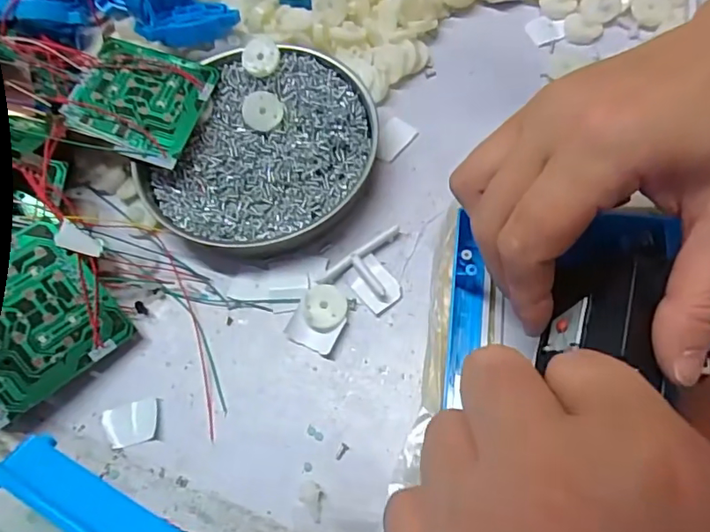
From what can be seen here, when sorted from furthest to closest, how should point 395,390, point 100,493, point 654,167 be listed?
point 395,390 → point 100,493 → point 654,167

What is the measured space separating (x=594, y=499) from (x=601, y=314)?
11.0 centimetres

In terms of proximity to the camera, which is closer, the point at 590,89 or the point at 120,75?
the point at 590,89

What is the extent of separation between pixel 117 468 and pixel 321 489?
0.323 ft

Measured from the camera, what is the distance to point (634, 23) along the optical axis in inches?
13.07

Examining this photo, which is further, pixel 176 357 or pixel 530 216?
pixel 176 357

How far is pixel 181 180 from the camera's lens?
31.1cm

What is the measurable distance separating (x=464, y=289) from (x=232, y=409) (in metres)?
0.13

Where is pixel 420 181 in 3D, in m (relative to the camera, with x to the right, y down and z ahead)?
(0.037, -0.048, 0.306)

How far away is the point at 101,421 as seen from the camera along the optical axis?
266 mm

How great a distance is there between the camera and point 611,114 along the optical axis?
0.16m

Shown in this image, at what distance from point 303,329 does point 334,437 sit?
0.05 meters

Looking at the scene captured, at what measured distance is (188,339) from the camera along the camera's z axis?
0.920 feet

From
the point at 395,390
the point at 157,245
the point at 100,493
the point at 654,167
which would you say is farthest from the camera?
the point at 157,245

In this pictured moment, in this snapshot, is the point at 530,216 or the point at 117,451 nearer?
the point at 530,216

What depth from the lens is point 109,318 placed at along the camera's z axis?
10.66 inches

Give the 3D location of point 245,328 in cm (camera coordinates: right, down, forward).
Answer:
(-5.7, 3.3, 27.9)

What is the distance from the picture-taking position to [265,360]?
0.27m

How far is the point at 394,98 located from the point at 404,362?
0.540 feet

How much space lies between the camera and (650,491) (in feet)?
0.32

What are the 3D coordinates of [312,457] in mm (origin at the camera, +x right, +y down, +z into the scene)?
(-20, 89, 249)

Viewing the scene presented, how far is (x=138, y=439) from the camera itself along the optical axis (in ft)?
0.85

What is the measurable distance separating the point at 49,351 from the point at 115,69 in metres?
0.17
